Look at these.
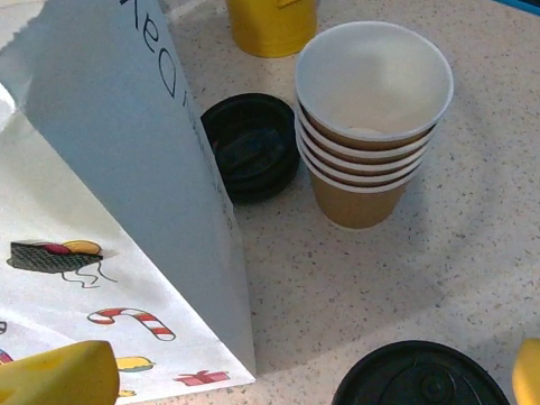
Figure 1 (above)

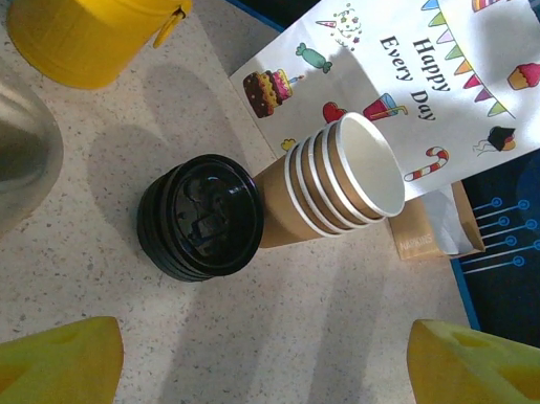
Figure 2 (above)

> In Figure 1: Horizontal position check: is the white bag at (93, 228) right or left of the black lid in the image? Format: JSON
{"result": "left"}
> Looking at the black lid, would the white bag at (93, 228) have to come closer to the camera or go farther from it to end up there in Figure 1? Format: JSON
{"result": "farther"}
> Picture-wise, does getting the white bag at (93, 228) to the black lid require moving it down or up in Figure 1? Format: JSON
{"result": "down"}
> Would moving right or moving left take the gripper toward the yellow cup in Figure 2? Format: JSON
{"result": "left"}
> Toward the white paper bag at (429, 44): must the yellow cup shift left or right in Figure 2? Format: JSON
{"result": "right"}
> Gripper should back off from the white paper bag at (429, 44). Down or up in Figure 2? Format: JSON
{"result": "down"}
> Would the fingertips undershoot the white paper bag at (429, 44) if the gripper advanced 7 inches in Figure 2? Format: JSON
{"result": true}
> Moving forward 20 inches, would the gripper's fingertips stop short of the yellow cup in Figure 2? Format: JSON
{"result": false}
